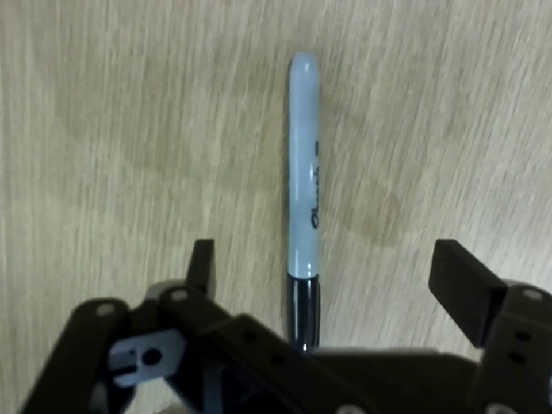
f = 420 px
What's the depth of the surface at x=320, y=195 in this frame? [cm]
17.2 cm
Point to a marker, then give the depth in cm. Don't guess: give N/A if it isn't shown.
x=303, y=173, 15.8 cm
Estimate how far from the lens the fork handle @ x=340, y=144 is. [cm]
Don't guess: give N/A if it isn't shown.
N/A
